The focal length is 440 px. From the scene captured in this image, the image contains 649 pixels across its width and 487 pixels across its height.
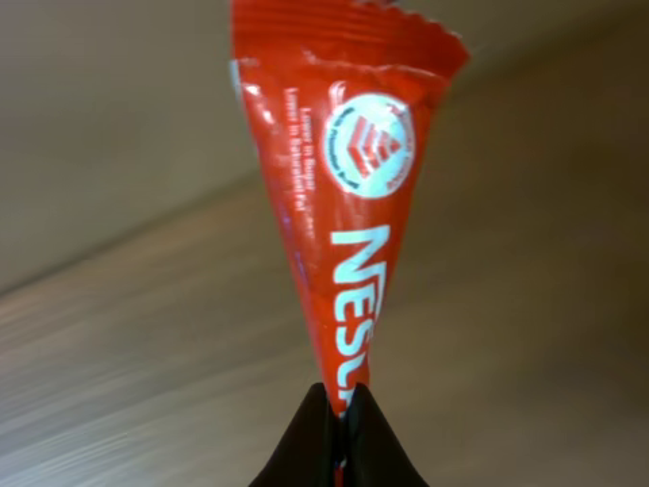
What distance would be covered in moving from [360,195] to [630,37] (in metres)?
0.414

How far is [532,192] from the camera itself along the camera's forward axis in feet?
1.015

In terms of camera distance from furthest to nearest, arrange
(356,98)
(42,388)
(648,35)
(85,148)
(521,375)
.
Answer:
(648,35) > (42,388) > (521,375) > (85,148) > (356,98)

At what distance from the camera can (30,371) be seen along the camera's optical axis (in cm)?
29.2

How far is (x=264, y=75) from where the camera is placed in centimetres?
6.5

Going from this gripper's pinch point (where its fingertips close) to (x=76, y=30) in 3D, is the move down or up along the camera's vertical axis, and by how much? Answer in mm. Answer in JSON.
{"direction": "up", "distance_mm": 124}

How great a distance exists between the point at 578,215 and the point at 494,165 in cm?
6.8

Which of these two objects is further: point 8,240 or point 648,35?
point 648,35

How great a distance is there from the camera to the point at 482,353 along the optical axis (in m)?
0.273

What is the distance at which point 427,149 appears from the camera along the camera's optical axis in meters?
0.328

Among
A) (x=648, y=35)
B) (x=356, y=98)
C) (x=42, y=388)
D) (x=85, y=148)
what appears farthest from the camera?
(x=648, y=35)

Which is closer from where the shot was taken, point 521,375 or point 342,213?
point 342,213

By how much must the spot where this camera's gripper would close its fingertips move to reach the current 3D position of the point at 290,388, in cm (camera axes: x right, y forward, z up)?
(-2.4, 18.0, -5.6)

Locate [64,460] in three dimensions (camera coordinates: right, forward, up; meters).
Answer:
(-0.158, 0.271, -0.132)

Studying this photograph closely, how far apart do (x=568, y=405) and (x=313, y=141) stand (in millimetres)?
270

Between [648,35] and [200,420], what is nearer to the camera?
[200,420]

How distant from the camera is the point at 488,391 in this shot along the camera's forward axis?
0.870ft

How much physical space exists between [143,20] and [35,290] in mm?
214

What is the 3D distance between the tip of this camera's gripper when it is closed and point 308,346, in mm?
192

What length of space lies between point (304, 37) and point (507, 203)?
0.278m

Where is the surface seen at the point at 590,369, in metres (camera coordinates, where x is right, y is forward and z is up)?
(0.165, 0.265, -0.078)

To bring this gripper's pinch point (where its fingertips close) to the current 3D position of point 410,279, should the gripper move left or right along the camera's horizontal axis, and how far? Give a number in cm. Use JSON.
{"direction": "right", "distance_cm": 5.5}

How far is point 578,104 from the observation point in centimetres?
33.3

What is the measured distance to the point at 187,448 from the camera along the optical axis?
0.267 m

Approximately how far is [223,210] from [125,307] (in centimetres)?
9.4

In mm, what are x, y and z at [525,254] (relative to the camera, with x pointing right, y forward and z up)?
(137, 294, -8)

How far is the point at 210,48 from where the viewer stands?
0.737 feet
